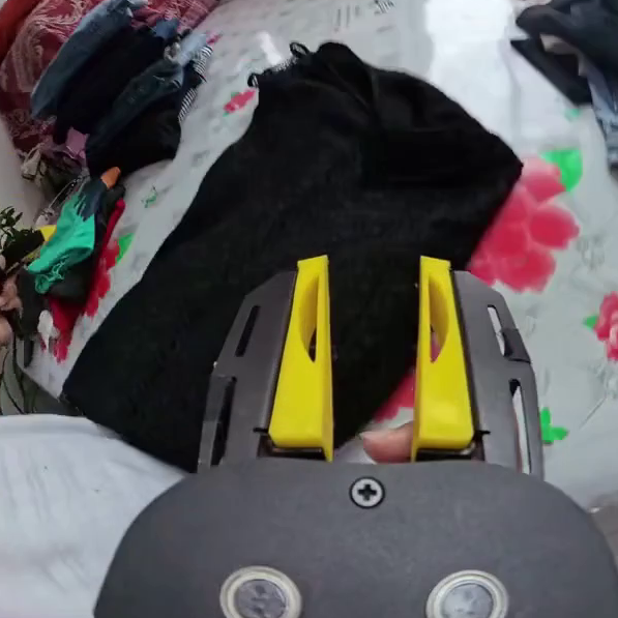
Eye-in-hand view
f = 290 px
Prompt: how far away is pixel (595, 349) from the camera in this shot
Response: approx. 19.1 centimeters

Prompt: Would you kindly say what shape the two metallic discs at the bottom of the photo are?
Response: Round

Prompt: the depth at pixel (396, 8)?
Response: approx. 43.1 centimeters

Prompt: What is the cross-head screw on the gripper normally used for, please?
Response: Fastening parts together

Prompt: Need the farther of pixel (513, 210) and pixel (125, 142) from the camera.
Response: pixel (125, 142)

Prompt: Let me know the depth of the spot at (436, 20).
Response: approx. 37.2 centimeters

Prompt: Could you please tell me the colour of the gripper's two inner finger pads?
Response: Yellow

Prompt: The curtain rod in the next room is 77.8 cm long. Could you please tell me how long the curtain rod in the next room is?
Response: 77.8 cm

